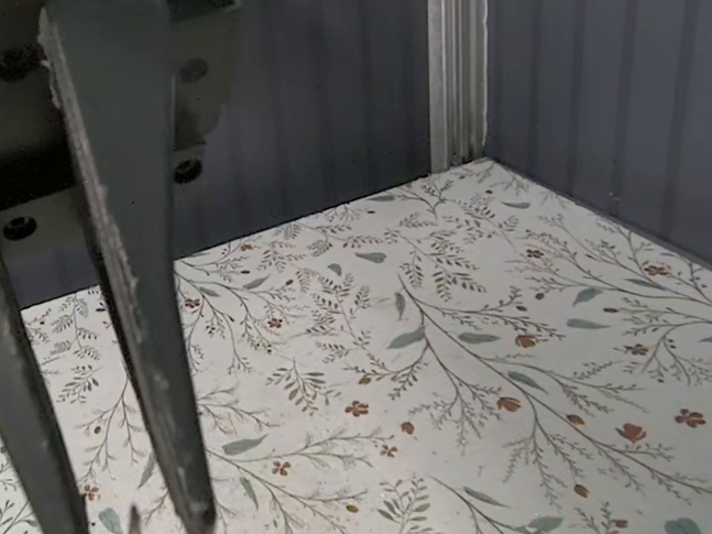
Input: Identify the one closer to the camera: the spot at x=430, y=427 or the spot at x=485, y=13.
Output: spot at x=430, y=427
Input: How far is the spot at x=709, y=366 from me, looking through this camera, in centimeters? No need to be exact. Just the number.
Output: 63
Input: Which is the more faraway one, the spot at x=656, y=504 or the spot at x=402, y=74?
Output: spot at x=402, y=74
